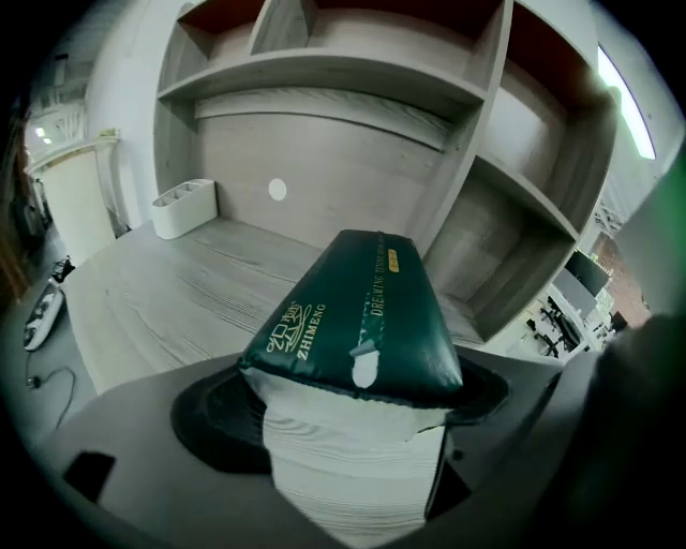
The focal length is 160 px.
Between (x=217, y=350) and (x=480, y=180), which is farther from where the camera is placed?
(x=480, y=180)

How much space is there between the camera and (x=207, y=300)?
205 mm

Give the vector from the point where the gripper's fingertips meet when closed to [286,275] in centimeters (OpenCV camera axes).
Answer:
(-11.8, -4.5, 18.9)

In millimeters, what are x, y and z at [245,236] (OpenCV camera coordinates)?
(-244, -85, 360)

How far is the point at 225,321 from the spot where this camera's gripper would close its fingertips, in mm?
196

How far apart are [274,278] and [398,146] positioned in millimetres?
331

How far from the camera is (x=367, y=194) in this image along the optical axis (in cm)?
30.5

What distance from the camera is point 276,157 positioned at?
0.964 ft

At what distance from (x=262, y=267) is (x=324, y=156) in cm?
25.2

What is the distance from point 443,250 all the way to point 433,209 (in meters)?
0.167

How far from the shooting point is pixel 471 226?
0.282m

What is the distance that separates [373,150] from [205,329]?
39.7 centimetres

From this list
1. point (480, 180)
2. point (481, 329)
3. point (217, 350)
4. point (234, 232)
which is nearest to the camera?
point (217, 350)

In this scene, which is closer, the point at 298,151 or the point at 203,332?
the point at 203,332

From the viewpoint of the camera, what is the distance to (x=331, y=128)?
0.244m

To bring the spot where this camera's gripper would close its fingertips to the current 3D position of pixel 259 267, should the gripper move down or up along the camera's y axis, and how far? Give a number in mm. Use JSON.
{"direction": "up", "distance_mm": 60}

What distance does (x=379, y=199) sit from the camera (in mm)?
306

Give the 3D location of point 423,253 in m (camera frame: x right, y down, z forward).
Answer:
(0.110, -0.024, 0.209)

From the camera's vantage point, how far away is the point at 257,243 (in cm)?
35.0

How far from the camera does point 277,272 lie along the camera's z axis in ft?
0.972

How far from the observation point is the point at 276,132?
0.263 m

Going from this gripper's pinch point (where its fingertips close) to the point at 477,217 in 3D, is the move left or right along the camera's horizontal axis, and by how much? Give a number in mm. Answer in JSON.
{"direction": "right", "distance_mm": 266}

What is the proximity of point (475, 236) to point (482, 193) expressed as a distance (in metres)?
0.092

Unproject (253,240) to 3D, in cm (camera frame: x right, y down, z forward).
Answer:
(-21.8, -7.2, 35.4)

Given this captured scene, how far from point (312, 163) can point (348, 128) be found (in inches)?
3.91

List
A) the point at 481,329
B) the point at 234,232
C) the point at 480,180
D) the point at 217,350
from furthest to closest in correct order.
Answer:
the point at 234,232 > the point at 481,329 > the point at 480,180 > the point at 217,350

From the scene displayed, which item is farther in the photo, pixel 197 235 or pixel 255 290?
pixel 197 235
